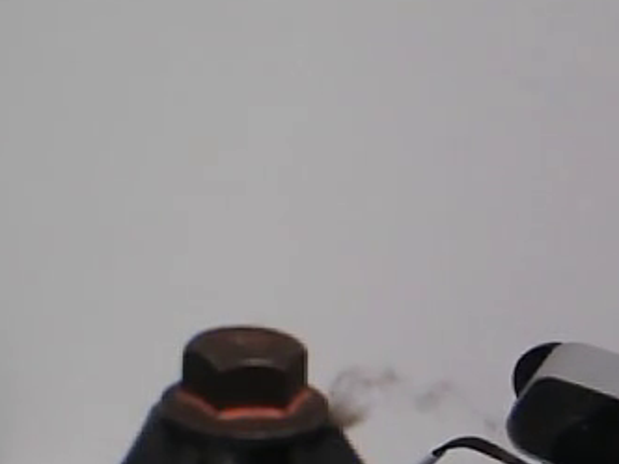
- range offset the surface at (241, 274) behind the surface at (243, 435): 0.586 m
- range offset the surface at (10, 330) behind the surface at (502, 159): 0.147 m
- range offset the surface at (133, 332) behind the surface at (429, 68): 0.114 m
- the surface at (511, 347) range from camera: 0.645 m
